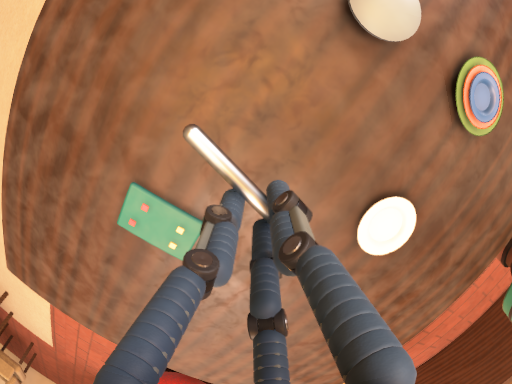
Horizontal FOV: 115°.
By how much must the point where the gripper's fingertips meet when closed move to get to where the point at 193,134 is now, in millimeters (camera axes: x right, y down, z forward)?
(-39, -49, -20)

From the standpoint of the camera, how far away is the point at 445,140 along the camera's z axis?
0.292 meters

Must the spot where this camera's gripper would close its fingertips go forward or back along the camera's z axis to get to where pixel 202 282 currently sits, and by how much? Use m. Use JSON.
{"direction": "back", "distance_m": 0.076}

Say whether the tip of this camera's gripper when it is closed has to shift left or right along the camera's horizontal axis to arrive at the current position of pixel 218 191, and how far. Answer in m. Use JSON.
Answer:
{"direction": "left", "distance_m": 0.050}

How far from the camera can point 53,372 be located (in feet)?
8.137

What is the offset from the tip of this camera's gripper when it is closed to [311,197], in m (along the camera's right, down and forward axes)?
(0.072, -0.007, 0.164)

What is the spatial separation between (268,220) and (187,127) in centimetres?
8.0

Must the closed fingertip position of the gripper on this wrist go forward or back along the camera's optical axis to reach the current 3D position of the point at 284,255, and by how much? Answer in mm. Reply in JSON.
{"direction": "back", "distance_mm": 75}

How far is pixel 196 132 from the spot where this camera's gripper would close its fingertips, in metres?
0.065

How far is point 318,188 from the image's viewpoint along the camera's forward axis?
1.066ft

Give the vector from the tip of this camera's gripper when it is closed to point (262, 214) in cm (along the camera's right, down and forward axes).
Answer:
(0.3, 0.0, 0.1)

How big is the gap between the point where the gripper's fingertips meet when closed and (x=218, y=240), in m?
0.056

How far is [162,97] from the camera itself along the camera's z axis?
0.279 m

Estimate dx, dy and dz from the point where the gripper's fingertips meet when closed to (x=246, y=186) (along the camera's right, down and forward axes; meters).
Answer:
(-0.007, -0.018, -0.007)

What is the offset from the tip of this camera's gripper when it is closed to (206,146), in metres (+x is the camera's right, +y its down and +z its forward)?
(-0.031, -0.042, -0.017)

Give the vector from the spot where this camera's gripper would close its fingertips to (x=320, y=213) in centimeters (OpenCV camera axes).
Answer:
(8.7, 1.5, 17.3)

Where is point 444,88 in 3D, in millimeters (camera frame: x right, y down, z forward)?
(259, -142, 263)

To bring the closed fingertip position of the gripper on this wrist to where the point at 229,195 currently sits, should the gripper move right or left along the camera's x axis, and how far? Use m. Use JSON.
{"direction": "left", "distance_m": 0.018}
